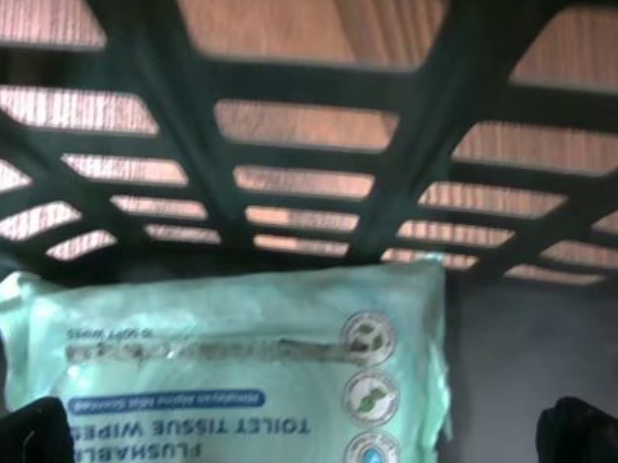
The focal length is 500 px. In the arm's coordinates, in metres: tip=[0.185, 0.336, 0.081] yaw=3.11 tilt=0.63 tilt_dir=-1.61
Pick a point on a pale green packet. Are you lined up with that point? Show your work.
Pale green packet: at (252, 385)
Going straight down, the gripper lands at: (307, 403)
Error right in the picture ≈ -0.014 m
Error up in the picture ≈ 0.005 m
Picture right, in the arm's axes = (cos(yaw), sin(yaw)) = (cos(3.11), sin(3.11)) = (-1.000, 0.032)
Picture up, in the arm's axes = (-sin(yaw), cos(yaw)) = (-0.032, -1.000)
Move = error right · picture right + error up · picture up = -0.014 · (-1.000, 0.032) + 0.005 · (-0.032, -1.000) = (0.014, -0.005) m
Target = tip + move = (0.185, 0.336) + (0.014, -0.005) = (0.199, 0.331) m
Length of the move = √(0.014² + (-0.005)²) = 0.015 m
Lined up (within 0.02 m)? 0.015 < 0.02, so yes
